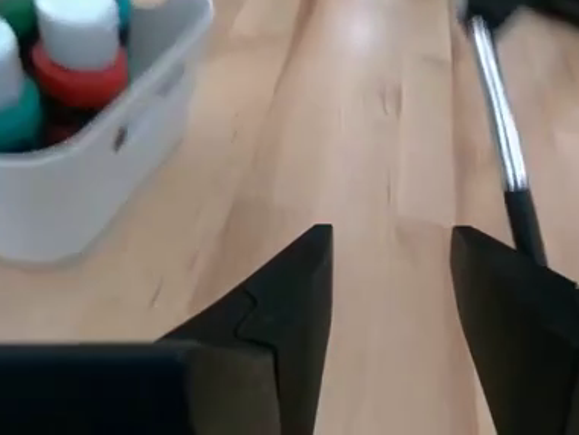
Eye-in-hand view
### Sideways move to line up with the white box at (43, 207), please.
left 12.2 centimetres

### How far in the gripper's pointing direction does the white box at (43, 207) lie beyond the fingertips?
around 6.5 centimetres

